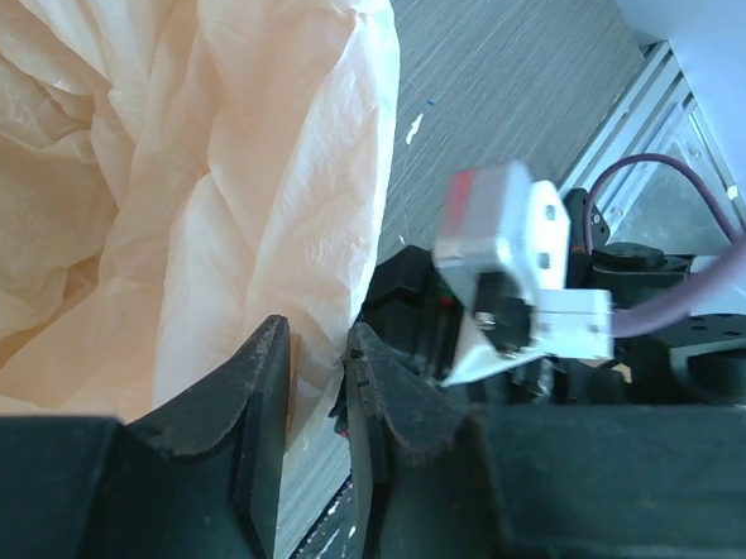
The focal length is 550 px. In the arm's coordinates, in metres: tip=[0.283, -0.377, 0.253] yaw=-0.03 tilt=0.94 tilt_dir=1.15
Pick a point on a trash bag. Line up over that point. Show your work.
Trash bag: at (90, 125)
Spot straight below the gripper: (314, 324)
Gap right in the image: about -0.041 m
Gap up in the image: about 0.088 m
Image right, in the arm's axes = (cos(yaw), sin(yaw)) = (cos(-0.03), sin(-0.03)) = (1.000, -0.030)
Image up, in the arm's axes = (-sin(yaw), cos(yaw)) = (0.030, 1.000)
Move = gap right * image right + gap up * image up = -0.041 * (1.000, -0.030) + 0.088 * (0.030, 1.000) = (-0.038, 0.089) m
New position = tip + move = (0.283, -0.377) + (-0.038, 0.089) = (0.245, -0.288) m
Distance to move = sqrt((-0.038)^2 + 0.089^2) = 0.097 m
Lined up before moving (within 0.02 m)? 0.097 >= 0.02, so no
